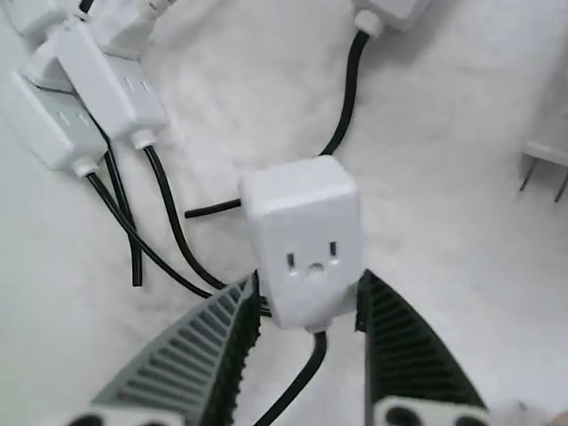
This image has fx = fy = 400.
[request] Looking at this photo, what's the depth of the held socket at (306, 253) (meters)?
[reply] Roughly 0.117 m from the viewpoint.
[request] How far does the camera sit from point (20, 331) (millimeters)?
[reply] 259 mm from the camera.
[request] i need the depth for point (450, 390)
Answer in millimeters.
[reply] Around 81 mm.
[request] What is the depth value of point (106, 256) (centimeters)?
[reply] The camera is 22.8 cm from point (106, 256).
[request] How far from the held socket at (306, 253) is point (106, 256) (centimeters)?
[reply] About 15.5 cm apart.
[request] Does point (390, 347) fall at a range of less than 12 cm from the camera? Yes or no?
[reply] Yes
